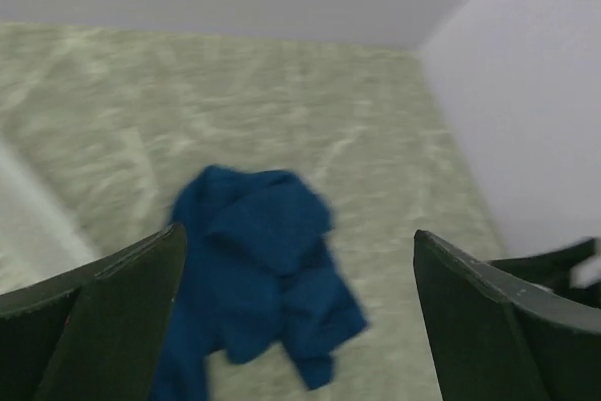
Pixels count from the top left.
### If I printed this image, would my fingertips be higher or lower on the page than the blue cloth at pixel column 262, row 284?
higher

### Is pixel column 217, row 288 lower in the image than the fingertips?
yes

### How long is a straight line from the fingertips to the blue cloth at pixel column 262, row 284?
12.7 inches

